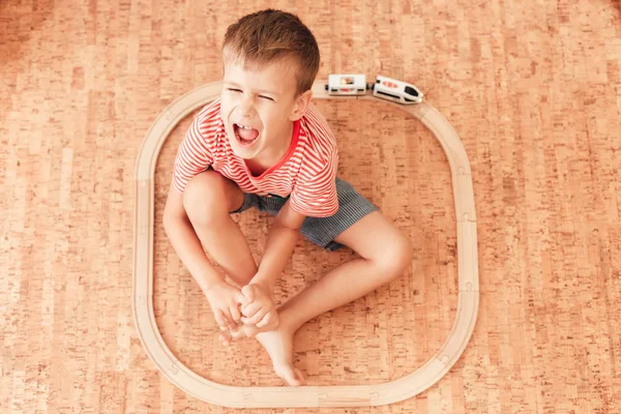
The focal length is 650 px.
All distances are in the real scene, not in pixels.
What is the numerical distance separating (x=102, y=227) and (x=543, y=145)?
81 centimetres

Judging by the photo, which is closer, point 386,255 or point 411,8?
point 386,255

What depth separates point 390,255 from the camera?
41.6 inches

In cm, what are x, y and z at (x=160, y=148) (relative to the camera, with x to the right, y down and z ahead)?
(-27, -11, 118)

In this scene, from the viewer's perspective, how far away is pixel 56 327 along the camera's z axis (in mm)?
1104

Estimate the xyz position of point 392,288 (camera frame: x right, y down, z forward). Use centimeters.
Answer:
(14, 14, 114)

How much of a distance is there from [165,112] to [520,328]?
738 mm

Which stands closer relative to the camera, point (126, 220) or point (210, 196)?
point (210, 196)

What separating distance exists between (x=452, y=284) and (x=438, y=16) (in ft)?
1.69

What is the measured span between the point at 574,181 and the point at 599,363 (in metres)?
0.32

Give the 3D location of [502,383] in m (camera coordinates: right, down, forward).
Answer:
(0.33, 0.30, 1.10)

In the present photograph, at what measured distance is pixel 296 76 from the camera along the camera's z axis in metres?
0.77

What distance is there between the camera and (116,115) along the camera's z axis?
119 centimetres

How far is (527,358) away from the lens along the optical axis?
3.65 ft

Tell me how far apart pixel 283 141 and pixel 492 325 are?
1.69 feet

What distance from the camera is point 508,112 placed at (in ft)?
3.99

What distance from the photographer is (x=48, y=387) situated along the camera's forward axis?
108 cm

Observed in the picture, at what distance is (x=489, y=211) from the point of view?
1.17m

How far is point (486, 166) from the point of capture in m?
1.19

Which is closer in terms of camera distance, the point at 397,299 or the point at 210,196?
the point at 210,196

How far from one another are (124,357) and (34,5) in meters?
0.69
